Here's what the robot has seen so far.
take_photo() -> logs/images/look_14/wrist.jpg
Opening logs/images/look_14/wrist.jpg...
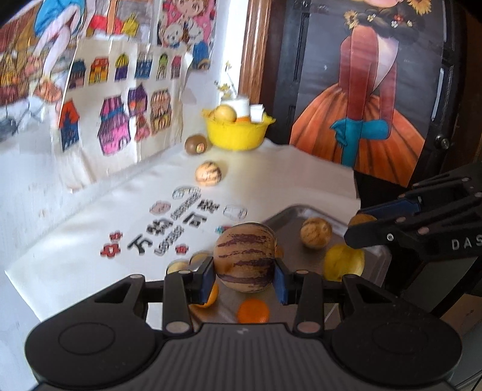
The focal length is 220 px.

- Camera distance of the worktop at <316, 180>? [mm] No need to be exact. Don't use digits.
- five hundred forty-four millimetres
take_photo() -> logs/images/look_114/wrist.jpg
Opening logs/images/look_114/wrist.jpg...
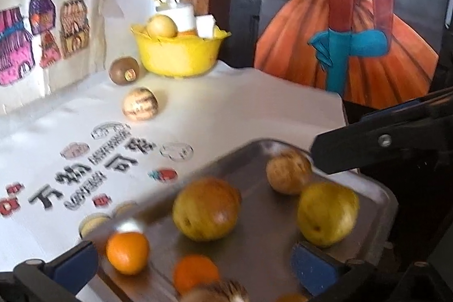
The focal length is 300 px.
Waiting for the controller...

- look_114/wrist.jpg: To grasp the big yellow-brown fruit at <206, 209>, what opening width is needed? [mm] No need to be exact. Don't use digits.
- fifty-four millimetres
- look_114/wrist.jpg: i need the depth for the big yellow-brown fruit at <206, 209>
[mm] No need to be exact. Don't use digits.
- two hundred thirty-four millimetres
